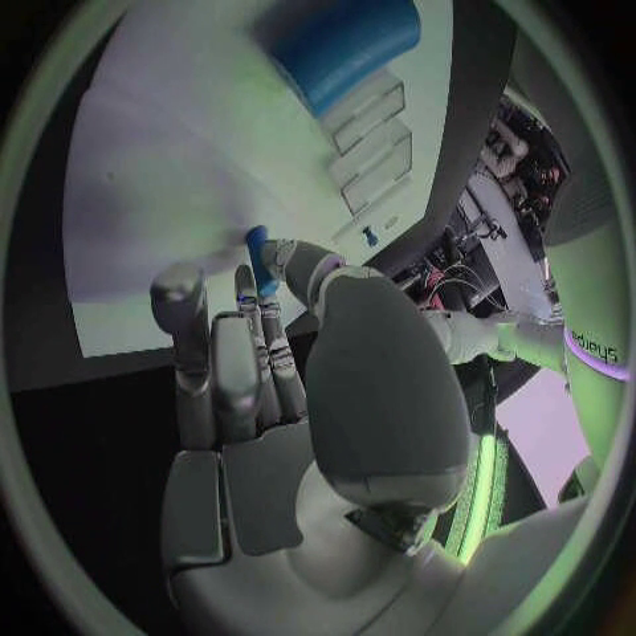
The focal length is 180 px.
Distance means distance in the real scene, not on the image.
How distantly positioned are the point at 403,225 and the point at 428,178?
0.093 m

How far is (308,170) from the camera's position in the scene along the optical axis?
111mm

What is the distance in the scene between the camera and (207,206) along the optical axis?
90 mm

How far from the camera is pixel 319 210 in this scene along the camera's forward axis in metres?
0.153

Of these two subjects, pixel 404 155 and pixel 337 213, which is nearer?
pixel 404 155

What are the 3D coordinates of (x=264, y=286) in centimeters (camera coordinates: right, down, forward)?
(-3.2, -1.6, 11.7)

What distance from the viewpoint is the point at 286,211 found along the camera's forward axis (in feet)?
0.437

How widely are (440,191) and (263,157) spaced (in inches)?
11.88

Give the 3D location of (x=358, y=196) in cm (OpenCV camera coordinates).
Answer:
(3.8, -8.0, 13.3)

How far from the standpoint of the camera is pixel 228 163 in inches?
3.09

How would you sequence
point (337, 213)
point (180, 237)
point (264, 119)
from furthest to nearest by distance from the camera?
point (337, 213)
point (180, 237)
point (264, 119)

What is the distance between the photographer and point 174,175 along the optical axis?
6.4cm

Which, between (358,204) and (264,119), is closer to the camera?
(264,119)

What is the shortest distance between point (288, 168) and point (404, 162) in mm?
98

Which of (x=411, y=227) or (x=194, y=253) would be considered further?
(x=411, y=227)

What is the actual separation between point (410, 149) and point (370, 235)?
10.5 cm

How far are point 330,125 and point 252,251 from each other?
84mm

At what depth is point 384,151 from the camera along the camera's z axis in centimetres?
10.5

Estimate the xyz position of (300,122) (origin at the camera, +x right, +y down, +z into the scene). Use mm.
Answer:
(-7, -89, 79)

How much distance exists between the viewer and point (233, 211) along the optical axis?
105mm

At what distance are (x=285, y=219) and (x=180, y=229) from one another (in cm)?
8.1

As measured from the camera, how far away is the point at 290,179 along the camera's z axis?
11.0 centimetres

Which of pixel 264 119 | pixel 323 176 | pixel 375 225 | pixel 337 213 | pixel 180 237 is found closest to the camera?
pixel 264 119
